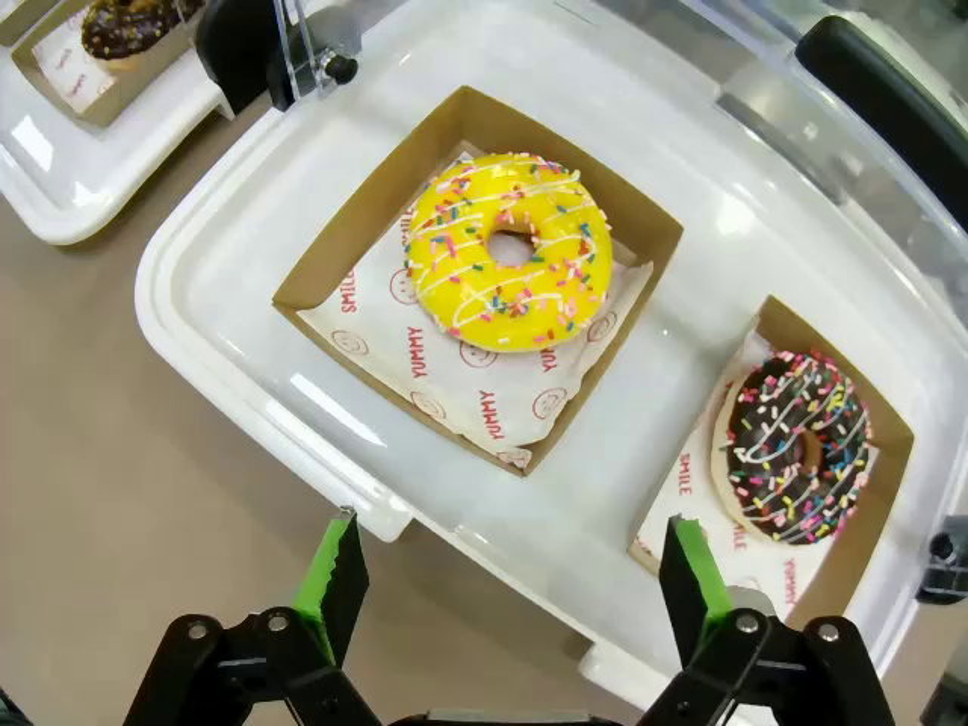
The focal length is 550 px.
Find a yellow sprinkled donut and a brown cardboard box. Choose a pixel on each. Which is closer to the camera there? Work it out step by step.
Yellow sprinkled donut: at (533, 306), depth ≈ 22.3 cm
Brown cardboard box: at (475, 120), depth ≈ 25.6 cm
Depths: 22.3 < 25.6
Closer: yellow sprinkled donut
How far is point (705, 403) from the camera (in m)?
0.250
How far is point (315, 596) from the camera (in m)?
0.105
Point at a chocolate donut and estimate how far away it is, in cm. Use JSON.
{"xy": [791, 462], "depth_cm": 22.2}
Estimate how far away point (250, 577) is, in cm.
23.1
